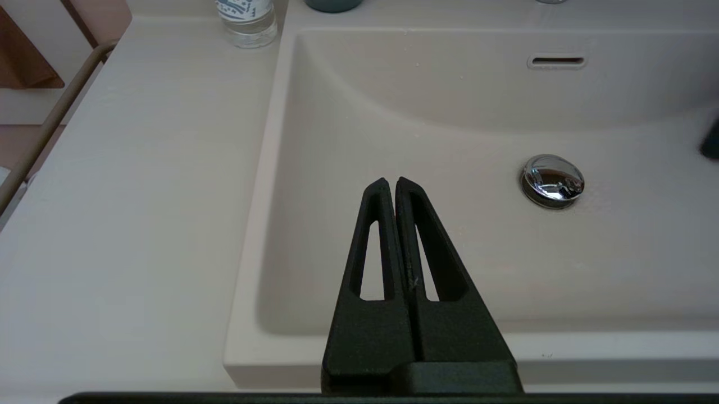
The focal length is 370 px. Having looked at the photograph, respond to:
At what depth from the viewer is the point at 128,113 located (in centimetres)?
42.4

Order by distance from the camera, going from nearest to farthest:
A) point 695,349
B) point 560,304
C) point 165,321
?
point 695,349 → point 165,321 → point 560,304

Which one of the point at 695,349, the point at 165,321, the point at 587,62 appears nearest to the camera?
the point at 695,349

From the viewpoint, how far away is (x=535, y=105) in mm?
462

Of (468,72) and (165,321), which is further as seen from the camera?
(468,72)

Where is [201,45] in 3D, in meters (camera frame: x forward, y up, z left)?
(0.480, 0.214, 0.211)

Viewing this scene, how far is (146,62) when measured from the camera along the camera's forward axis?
46.7 cm

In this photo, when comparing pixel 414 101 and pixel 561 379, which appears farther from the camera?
pixel 414 101

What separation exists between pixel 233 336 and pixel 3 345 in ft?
0.780

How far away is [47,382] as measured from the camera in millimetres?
284

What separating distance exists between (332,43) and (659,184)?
0.429 m

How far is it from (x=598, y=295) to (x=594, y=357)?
19.4 cm

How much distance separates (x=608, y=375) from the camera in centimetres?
22.7

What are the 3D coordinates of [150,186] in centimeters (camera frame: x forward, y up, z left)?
(37.4, 2.0, 21.8)

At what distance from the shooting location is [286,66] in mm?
352

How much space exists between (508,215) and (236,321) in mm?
326

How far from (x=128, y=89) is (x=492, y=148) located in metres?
0.463

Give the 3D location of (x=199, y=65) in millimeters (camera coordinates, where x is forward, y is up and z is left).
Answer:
(461, 179, 206)

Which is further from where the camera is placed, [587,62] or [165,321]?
[587,62]

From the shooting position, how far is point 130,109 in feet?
1.401

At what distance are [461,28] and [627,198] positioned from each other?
283mm

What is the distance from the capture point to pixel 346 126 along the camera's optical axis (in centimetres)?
43.3

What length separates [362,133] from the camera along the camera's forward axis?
17.55 inches
